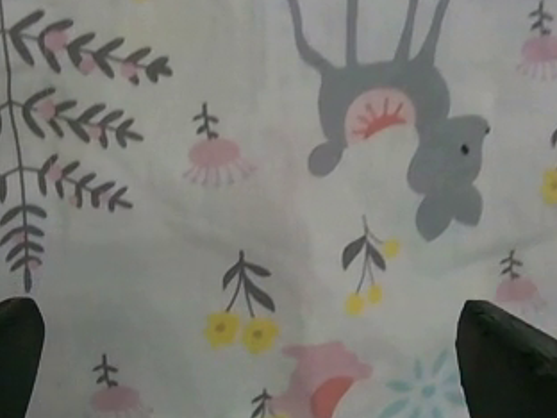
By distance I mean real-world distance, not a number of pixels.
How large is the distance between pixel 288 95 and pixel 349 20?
35 mm

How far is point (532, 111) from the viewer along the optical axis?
0.270 m

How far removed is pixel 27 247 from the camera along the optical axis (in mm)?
246

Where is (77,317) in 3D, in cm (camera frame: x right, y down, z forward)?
(-7.3, 3.9, 25.2)

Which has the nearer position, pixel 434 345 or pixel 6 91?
pixel 6 91

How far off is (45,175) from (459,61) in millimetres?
156

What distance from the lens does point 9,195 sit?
0.243 metres

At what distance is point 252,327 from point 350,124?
0.084 meters

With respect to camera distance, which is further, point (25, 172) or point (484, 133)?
point (484, 133)

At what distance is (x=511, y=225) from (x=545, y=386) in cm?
18.3

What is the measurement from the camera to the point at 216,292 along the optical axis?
259 mm

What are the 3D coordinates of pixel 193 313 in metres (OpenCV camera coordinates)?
(-0.032, 0.039, 0.259)

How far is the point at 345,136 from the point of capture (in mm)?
257

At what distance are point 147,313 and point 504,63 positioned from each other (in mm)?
163

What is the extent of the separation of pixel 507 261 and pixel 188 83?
14.2 centimetres

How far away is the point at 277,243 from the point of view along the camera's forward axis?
10.19 inches

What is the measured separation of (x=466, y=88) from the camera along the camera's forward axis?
0.264 m

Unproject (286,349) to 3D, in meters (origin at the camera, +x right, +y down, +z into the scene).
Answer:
(0.003, 0.054, 0.266)

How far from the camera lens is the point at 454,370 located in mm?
281

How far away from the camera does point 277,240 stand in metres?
0.259

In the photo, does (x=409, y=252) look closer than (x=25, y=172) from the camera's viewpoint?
No
